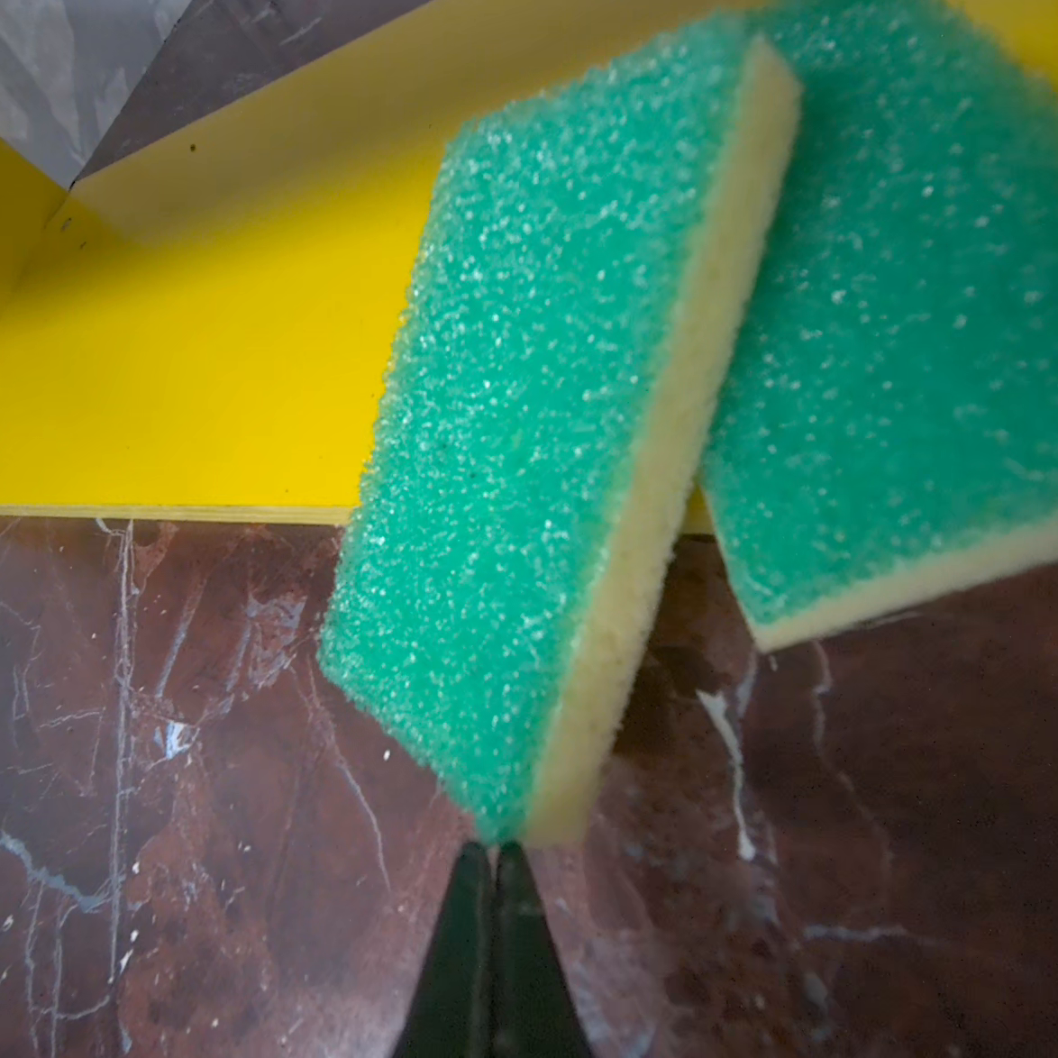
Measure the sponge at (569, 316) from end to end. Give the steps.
Physical size: about 12.7 cm
Edges: (437, 773), (649, 44)
Size in the image = sqrt((649 - 437)^2 + (773 - 44)^2) = 759 px
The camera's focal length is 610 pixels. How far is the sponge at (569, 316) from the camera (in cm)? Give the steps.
Distance = focal length * physical size / size in the image = 610 * 12.7 / 759 = 10.2 cm
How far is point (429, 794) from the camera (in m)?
0.137
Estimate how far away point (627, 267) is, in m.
0.103
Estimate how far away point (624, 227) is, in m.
0.105
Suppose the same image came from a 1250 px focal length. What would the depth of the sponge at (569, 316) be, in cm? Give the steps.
Distance = focal length * physical size / size in the image = 1250 * 12.7 / 759 = 20.9 cm
